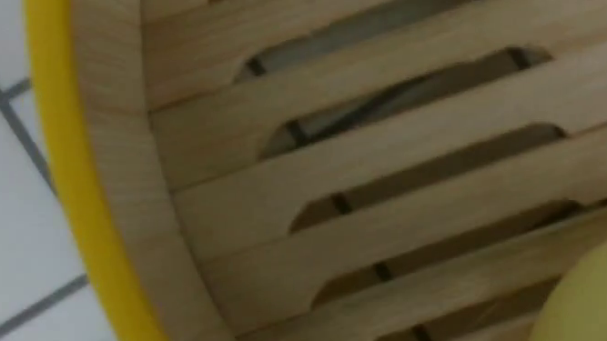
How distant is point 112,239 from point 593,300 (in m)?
0.07

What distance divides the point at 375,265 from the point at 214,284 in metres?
0.03

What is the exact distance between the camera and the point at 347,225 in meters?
0.15

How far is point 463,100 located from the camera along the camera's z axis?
14.6 centimetres

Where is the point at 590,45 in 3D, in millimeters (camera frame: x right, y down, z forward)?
(51, -23, 143)

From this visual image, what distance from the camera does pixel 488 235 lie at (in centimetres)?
14.8

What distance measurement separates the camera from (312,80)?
5.86 inches

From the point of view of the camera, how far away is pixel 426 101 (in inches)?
5.94

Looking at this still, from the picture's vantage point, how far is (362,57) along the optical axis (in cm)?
14.9

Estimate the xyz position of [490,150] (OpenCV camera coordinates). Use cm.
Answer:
(3.4, -0.4, 14.9)

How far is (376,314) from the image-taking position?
14.7 centimetres

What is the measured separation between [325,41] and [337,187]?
2.8cm

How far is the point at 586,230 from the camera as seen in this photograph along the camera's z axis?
0.14 meters

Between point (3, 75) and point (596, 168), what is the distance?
0.400 ft

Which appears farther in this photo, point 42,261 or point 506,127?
point 42,261

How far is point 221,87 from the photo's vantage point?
0.15m

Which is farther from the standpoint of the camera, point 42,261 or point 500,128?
point 42,261

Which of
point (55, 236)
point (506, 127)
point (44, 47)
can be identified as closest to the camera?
point (44, 47)

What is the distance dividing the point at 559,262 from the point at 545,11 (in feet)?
0.15

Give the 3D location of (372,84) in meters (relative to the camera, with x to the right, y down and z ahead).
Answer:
(0.013, -0.016, 0.150)

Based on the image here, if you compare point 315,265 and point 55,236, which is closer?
point 315,265

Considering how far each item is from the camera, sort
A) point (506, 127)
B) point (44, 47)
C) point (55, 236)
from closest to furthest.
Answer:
point (44, 47), point (506, 127), point (55, 236)
